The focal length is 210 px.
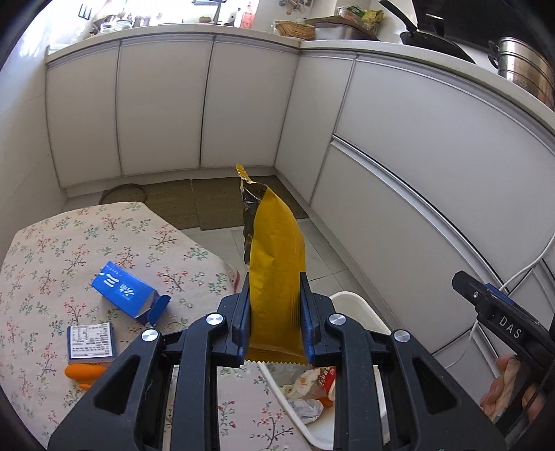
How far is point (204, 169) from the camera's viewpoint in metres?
1.010

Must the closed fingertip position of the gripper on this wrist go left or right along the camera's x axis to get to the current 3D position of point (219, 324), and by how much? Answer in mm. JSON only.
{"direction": "left", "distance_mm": 22}

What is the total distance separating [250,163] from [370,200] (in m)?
0.690

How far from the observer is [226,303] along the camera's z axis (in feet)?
0.297

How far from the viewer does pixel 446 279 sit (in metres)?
0.382

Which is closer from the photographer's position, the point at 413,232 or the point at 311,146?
the point at 413,232

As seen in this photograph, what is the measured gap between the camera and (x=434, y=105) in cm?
34.3

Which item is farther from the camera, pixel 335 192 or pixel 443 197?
pixel 335 192

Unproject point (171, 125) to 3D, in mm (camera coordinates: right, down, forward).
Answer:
(-460, -441, 776)

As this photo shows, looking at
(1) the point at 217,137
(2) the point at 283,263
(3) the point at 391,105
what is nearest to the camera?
(2) the point at 283,263

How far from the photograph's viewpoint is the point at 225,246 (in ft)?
2.464

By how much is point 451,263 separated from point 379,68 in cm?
56.5

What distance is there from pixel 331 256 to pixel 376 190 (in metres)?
0.346

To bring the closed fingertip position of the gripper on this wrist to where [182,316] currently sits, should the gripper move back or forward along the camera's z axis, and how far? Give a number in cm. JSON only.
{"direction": "forward", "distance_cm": 14.3}

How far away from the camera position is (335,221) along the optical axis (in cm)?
75.9

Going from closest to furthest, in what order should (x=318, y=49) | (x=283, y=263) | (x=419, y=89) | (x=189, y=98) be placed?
1. (x=283, y=263)
2. (x=419, y=89)
3. (x=318, y=49)
4. (x=189, y=98)

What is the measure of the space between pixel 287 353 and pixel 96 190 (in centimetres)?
118.6

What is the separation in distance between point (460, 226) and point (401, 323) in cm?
33.5

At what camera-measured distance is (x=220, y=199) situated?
3.149ft

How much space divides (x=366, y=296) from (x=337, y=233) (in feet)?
0.829

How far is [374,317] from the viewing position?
33.3 cm

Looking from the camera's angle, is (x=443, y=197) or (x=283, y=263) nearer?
(x=283, y=263)

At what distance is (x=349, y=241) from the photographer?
0.707m

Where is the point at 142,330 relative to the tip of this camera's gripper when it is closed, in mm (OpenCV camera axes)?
(-194, 114, 107)

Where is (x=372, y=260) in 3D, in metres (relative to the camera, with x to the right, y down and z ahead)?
(0.294, 0.104, 0.615)

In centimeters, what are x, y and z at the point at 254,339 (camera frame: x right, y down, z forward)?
(-1.1, 5.3, 9.1)

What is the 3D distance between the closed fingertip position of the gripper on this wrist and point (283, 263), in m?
0.042
